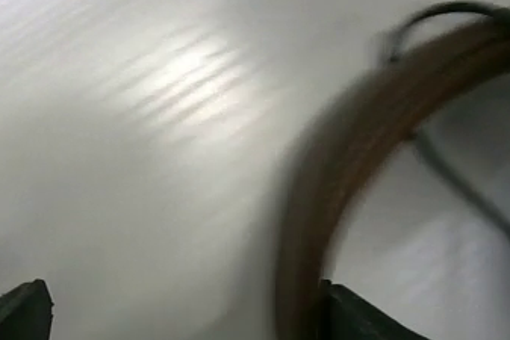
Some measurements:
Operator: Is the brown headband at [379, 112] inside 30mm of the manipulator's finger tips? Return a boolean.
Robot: False
